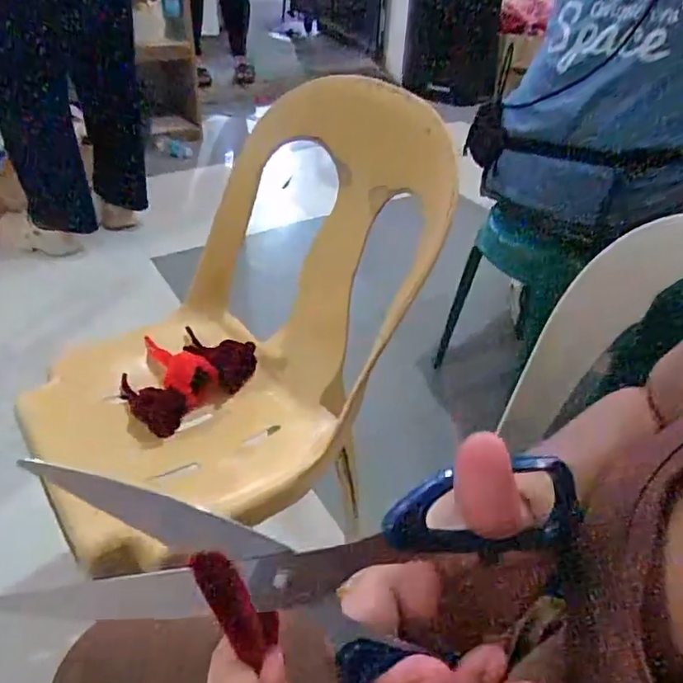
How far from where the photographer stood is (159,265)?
1.766 m

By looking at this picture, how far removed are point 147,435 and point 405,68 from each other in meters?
2.442

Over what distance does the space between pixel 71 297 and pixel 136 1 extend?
108.1 cm

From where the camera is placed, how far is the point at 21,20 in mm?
1955

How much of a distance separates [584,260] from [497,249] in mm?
176

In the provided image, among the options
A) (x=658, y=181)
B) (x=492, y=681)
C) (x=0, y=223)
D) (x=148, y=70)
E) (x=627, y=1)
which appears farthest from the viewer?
(x=148, y=70)

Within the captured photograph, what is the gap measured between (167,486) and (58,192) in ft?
4.377

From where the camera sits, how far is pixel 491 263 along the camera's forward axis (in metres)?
1.228

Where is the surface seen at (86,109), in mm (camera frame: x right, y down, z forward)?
(-902, -821, 2072)

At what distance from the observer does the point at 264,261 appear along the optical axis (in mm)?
1930

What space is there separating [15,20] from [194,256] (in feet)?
3.356

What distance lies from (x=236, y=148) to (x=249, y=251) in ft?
3.113

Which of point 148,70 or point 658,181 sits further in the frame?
point 148,70

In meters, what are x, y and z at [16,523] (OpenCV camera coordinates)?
(-0.646, 0.361, 1.163)

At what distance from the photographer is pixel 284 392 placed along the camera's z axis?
850mm

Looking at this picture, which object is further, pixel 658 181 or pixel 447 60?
pixel 447 60

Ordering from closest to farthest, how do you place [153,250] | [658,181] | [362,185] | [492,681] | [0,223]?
[492,681]
[362,185]
[658,181]
[0,223]
[153,250]

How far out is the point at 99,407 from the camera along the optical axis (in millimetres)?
783

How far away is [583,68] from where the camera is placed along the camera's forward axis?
911 mm

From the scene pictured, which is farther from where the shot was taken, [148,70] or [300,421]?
[148,70]

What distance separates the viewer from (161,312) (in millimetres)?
1894

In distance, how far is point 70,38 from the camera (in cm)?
197.1

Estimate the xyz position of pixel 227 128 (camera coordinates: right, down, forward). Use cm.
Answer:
(-48.7, -90.8, 249.7)
